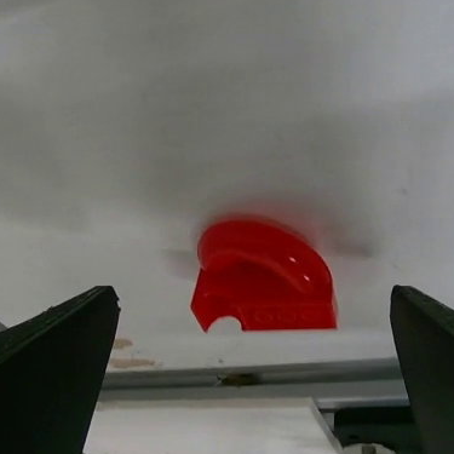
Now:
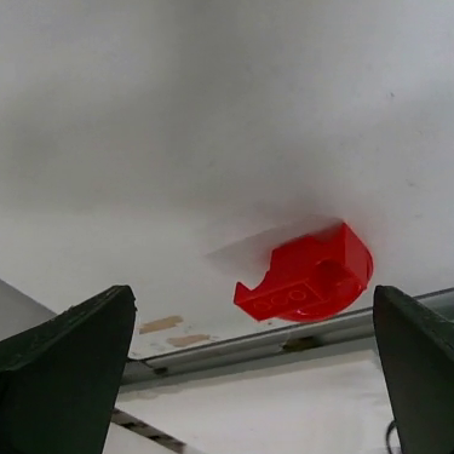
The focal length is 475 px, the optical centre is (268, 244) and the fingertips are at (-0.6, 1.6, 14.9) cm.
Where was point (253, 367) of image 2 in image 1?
[189, 396]
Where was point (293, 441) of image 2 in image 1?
out of view
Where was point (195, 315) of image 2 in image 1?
[148, 340]
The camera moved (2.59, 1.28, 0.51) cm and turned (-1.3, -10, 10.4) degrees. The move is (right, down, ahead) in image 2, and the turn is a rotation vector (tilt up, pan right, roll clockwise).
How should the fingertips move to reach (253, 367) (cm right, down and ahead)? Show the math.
Match in image 1: (189, 396)
Lens distortion: small
Without the rotation = (189, 396) rotated by (1.3, 10, -10.4) degrees = (300, 387)
Disparity in x = 300 - 253 = 47 px
Pixels from centre = 300 - 268 = 32 px
Depth = (focal length * move right - pixels from centre * move ahead) / disparity = (475 * 2.59 - 32 * 0.51) / 47 = (1230.25 - 16.32) / 47 = 1213.93 / 47 = 25.8 cm
Right of the camera = (x - centre x) * depth / focal length = (253 - 268) * 25.8 / 475 = -0.8 cm
Down from the camera = (y - centre y) * depth / focal length = (367 - 244) * 25.8 / 475 = 6.7 cm
Offset = (right, down, depth) - fingertips = (-0.8, 6.7, 25.8) - (-0.6, 1.6, 14.9) = (-0.2, 5.1, 10.9) cm
Between the fingers? no
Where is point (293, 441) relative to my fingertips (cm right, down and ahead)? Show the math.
Match in image 1: out of view, so can't triangulate
Depth by eye ~ 34.5 cm
Right of the camera = (x - centre x) * depth / focal length = (293 - 268) * 34.5 / 475 = 1.8 cm
Down from the camera = (y - centre y) * depth / focal length = (441 - 244) * 34.5 / 475 = 14.3 cm
Offset = (right, down, depth) - fingertips = (1.8, 14.3, 34.5) - (-0.6, 1.6, 14.9) = (2.4, 12.7, 19.6) cm
Between the fingers? no
